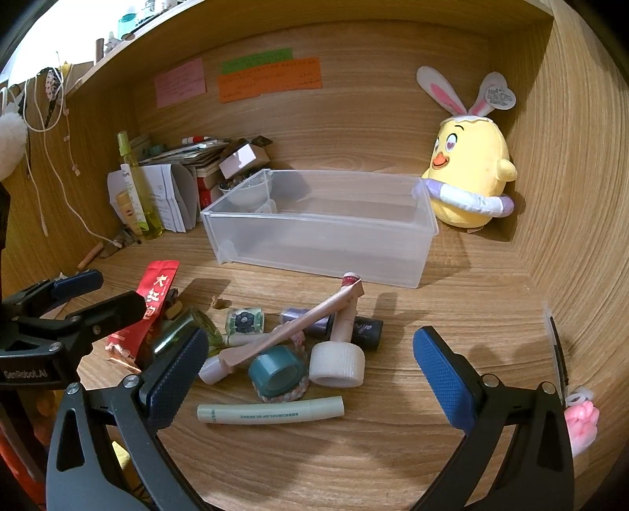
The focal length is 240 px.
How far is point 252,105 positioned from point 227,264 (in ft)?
1.048

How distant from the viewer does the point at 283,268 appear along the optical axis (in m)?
0.289

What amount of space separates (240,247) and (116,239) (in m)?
0.372

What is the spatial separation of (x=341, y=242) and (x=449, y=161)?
0.205m

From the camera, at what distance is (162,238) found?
0.399m

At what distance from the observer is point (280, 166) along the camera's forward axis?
0.465 m

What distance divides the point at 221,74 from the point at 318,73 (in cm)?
20.0

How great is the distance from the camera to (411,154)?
393 mm

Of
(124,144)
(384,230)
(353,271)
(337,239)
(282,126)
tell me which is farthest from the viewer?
(282,126)

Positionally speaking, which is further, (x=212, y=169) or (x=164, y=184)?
(x=212, y=169)

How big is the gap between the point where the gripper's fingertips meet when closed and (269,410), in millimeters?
73

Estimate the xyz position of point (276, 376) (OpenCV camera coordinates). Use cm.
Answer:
(-2.3, 7.8, 15.0)

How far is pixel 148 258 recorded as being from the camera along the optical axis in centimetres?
34.9

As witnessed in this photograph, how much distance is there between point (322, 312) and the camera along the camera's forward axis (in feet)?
0.546

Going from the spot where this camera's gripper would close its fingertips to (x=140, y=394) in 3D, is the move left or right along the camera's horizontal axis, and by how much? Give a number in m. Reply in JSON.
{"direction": "left", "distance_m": 0.055}

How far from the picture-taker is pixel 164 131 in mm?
444

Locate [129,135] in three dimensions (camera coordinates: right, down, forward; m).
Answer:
(-0.447, -0.311, 0.415)

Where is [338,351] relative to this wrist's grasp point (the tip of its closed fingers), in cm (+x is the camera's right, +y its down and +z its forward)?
(1.8, 2.4, 2.4)

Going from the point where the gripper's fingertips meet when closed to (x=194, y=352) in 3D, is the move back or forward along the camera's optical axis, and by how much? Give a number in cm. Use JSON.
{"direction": "back", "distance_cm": 4.4}

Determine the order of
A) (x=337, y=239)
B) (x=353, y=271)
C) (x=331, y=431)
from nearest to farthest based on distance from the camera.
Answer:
(x=331, y=431) < (x=337, y=239) < (x=353, y=271)

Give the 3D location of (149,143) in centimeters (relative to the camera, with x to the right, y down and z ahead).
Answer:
(-39.7, -29.2, 45.2)

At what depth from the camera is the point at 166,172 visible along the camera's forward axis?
13.04 inches

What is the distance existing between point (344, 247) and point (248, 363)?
14.1 cm

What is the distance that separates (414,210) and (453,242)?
0.260 ft

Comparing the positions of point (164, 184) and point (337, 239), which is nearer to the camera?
point (337, 239)

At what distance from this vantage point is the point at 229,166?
40.1 centimetres

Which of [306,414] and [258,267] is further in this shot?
[258,267]
